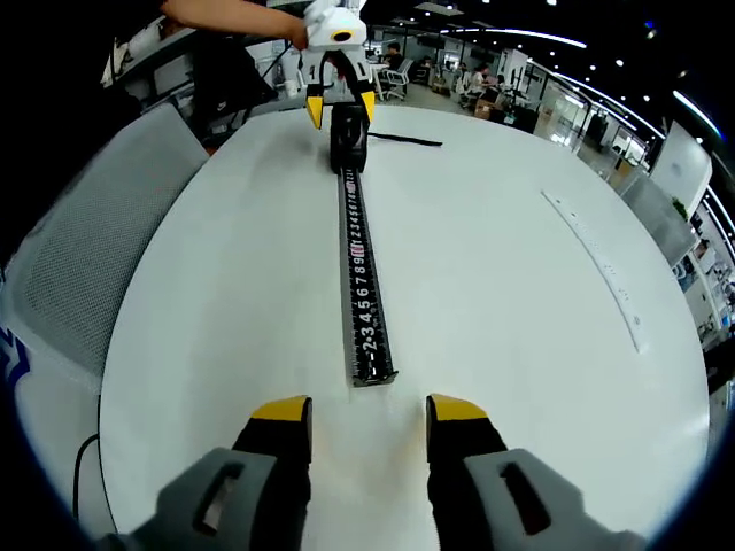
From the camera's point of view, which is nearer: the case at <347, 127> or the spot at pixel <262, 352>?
Comparing the case at <347, 127> and the spot at pixel <262, 352>, the smaller distance from the camera belongs to the spot at pixel <262, 352>.
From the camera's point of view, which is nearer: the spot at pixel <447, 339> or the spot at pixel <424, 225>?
Comparing the spot at pixel <447, 339> and the spot at pixel <424, 225>, the smaller distance from the camera belongs to the spot at pixel <447, 339>.
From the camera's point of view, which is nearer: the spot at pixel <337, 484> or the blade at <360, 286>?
Comparing the spot at pixel <337, 484> and the blade at <360, 286>, the smaller distance from the camera belongs to the spot at pixel <337, 484>.
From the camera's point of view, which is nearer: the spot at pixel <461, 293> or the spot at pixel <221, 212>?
Comparing the spot at pixel <461, 293> and the spot at pixel <221, 212>, the smaller distance from the camera belongs to the spot at pixel <461, 293>.
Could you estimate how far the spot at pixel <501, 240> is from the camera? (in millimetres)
The spot at pixel <501, 240> lies at roughly 230 millimetres from the camera.
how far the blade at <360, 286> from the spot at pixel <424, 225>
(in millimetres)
The blade at <360, 286> and the spot at pixel <424, 225> sit about 105 millimetres from each other.
